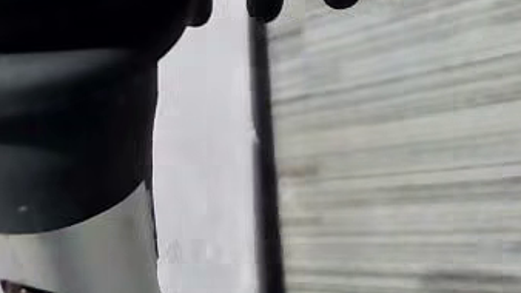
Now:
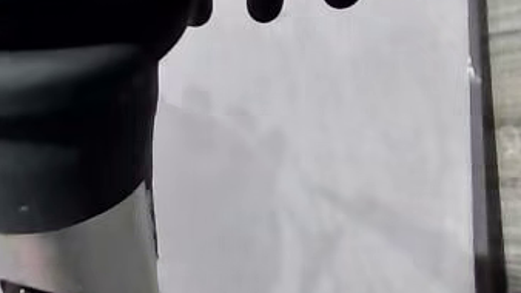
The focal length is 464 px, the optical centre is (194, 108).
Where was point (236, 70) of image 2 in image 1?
out of view
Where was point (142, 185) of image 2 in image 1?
on the gripper
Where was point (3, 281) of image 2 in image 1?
on the gripper
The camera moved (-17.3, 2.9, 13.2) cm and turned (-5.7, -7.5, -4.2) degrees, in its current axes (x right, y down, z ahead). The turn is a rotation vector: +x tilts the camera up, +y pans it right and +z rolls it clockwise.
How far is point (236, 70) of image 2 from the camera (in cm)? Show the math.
Same point in image 1: out of view, so can't triangulate
Depth by eye ≈ 29.8 cm
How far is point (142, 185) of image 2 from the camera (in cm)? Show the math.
Same point in image 1: it moves with the camera, so can't triangulate
Depth by eye ≈ 7.1 cm
